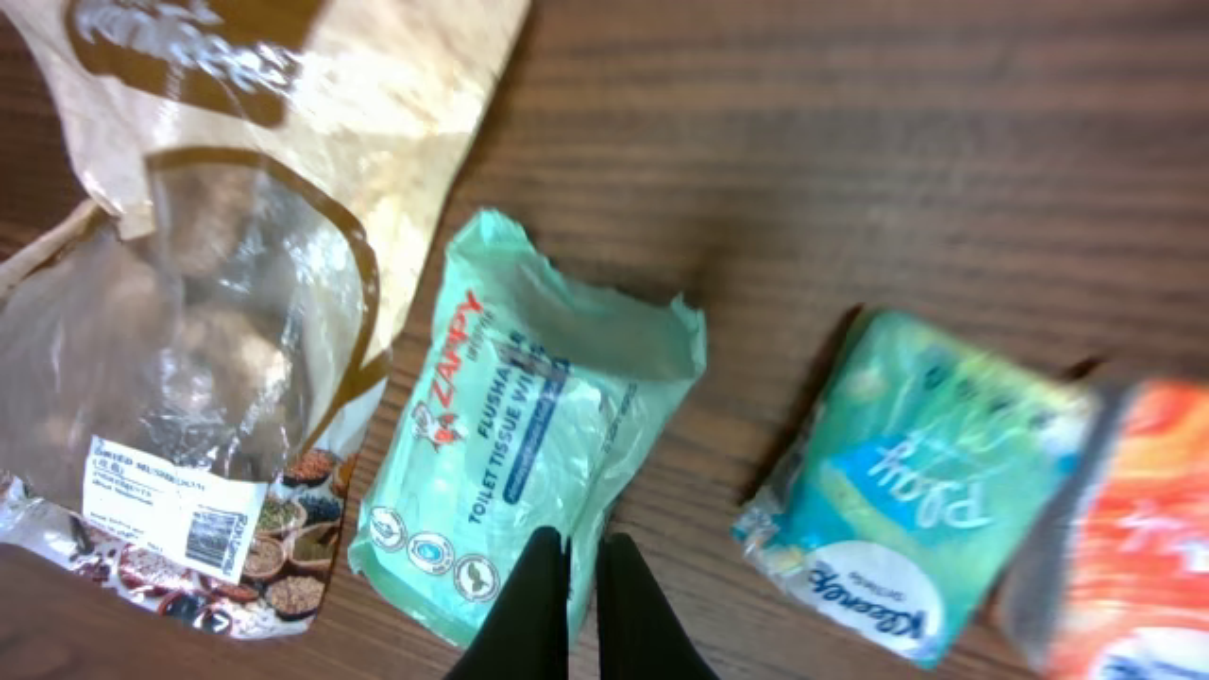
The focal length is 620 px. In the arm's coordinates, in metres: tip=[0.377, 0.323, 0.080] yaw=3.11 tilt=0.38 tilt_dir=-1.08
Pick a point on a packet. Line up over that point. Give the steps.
Packet: pixel (563, 365)
Where the gripper would land: (646, 454)
Gap right in the image ≈ -0.020 m
Gap up in the image ≈ 0.023 m
Image right, in the arm's axes = (cos(yaw), sin(yaw)) = (cos(3.11), sin(3.11)) = (-1.000, 0.032)
Image up, in the arm's axes = (-sin(yaw), cos(yaw)) = (-0.032, -1.000)
Move = gap right × image right + gap up × image up = -0.020 × (-1.000, 0.032) + 0.023 × (-0.032, -1.000) = (0.019, -0.024) m
Target = tip + move = (0.377, 0.323) + (0.019, -0.024) = (0.396, 0.299) m
Distance to move = √(0.019² + (-0.024)²) = 0.031 m
Already lined up (within 0.02 m)? 0.031 ≥ 0.02, so no
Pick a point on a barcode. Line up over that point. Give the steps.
Barcode: pixel (216, 527)
Where the gripper would land: (646, 454)
Gap right in the image ≈ -0.131 m
Gap up in the image ≈ -0.032 m
Image right, in the arm's axes = (cos(yaw), sin(yaw)) = (cos(3.11), sin(3.11)) = (-1.000, 0.032)
Image up, in the arm's axes = (-sin(yaw), cos(yaw)) = (-0.032, -1.000)
Move = gap right × image right + gap up × image up = -0.131 × (-1.000, 0.032) + (-0.032) × (-0.032, -1.000) = (0.132, 0.028) m
Target = tip + move = (0.377, 0.323) + (0.132, 0.028) = (0.509, 0.351) m
Distance to move = √(0.132² + 0.028²) = 0.135 m
Already lined up (within 0.02 m)? 0.135 ≥ 0.02, so no
